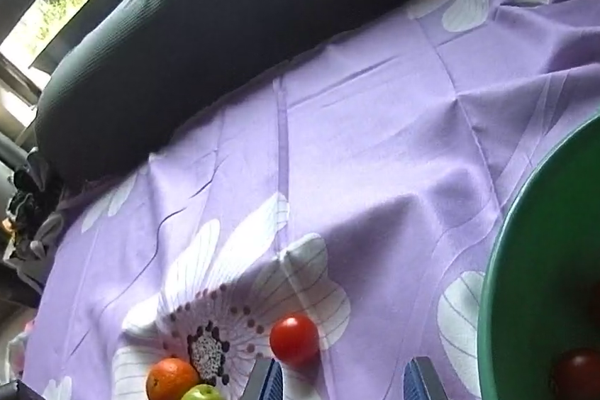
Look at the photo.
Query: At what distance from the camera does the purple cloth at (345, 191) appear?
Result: From the lens, the purple cloth at (345, 191) is about 31.2cm away.
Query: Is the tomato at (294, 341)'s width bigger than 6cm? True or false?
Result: false
